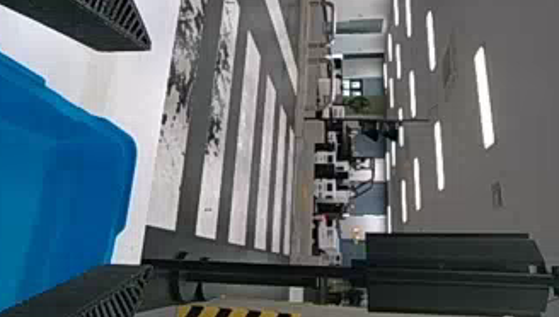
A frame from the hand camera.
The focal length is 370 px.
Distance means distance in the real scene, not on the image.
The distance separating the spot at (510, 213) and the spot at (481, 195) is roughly 67cm.
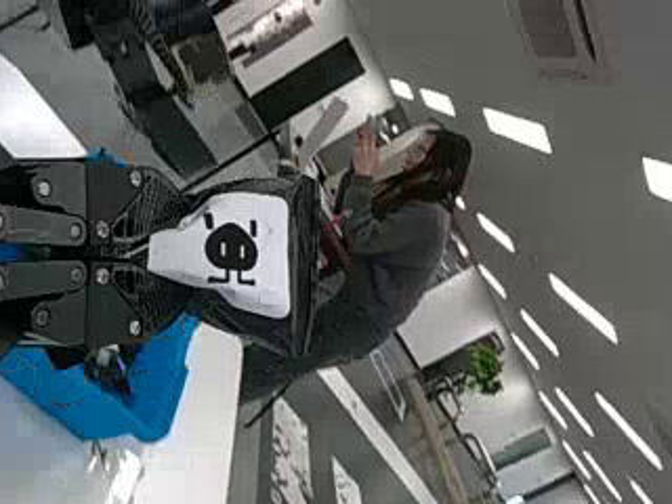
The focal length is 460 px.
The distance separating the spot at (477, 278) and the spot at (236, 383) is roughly 764cm.
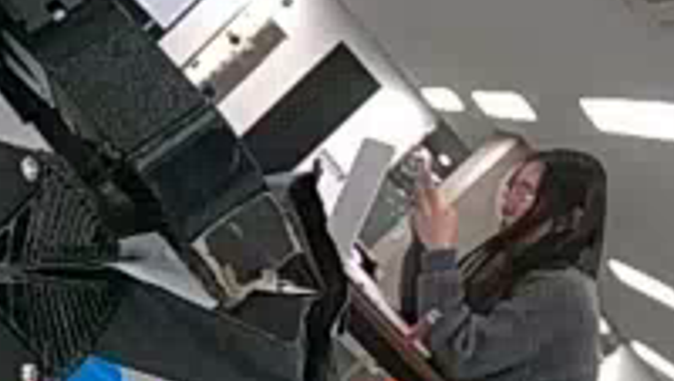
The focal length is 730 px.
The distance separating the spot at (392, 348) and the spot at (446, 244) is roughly 28cm.
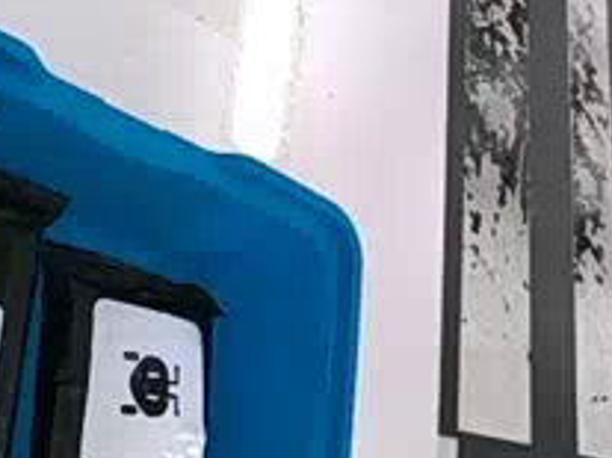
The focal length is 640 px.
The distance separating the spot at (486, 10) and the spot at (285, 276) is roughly 229cm.
